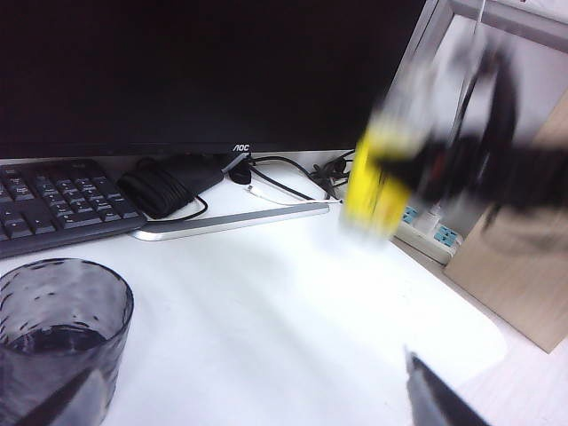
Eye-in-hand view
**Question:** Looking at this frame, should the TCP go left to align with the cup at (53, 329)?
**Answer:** Yes

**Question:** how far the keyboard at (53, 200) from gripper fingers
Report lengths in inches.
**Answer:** 15.5

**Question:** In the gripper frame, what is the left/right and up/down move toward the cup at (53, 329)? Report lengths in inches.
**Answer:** left: 5.4 / down: 4.0

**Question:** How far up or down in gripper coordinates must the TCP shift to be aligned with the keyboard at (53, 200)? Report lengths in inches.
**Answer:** down: 4.2

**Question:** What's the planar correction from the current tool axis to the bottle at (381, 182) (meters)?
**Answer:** right: 0.086 / down: 0.068

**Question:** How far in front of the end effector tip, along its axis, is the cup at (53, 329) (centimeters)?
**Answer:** 11.6

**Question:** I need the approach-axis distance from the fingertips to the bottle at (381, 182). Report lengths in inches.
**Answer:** 10.3

